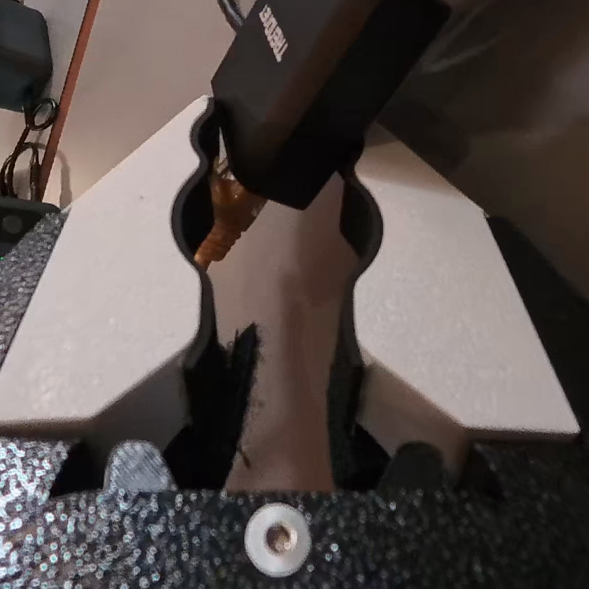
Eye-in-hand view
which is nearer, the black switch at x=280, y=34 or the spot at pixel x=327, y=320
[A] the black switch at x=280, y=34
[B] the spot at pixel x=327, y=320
[A] the black switch at x=280, y=34
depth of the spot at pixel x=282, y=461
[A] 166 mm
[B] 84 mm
[A] 166 mm
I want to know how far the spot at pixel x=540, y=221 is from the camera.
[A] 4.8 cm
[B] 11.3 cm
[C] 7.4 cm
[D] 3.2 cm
[B] 11.3 cm
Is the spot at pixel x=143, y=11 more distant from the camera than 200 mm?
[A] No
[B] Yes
[B] Yes
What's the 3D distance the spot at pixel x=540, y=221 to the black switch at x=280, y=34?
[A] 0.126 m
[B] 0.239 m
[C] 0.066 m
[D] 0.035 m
[C] 0.066 m
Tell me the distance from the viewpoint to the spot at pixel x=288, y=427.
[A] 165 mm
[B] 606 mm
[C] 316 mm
[A] 165 mm
